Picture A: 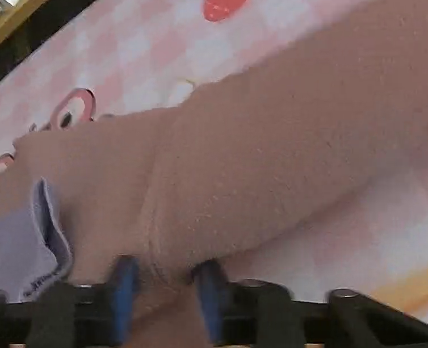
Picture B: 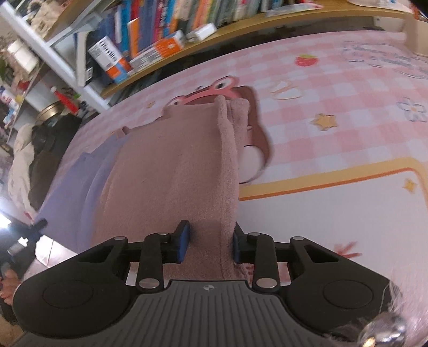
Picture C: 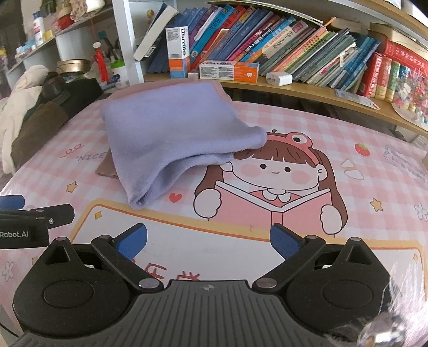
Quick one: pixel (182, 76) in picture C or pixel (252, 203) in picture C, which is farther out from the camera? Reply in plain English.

Pixel (182, 76) in picture C, it's more distant.

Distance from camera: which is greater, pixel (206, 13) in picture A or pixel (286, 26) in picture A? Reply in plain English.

The more distant is pixel (206, 13) in picture A.

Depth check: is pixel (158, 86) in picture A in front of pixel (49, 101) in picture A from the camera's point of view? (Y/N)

Y

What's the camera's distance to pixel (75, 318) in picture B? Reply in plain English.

3.5 cm, roughly.

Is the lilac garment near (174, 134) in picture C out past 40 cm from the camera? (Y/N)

N

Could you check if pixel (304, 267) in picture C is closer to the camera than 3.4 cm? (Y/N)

N

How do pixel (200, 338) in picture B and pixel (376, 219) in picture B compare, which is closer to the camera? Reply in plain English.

The closer one is pixel (200, 338) in picture B.

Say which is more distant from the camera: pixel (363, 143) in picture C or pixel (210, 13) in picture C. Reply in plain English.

It's pixel (210, 13) in picture C.

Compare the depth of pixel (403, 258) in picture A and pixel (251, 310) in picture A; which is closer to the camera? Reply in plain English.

Pixel (251, 310) in picture A is nearer.

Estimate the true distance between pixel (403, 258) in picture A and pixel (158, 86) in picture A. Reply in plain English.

Estimated: 18.2 cm.

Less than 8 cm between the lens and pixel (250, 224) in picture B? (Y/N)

N

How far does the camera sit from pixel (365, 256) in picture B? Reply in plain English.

Looks like 12.0 cm.

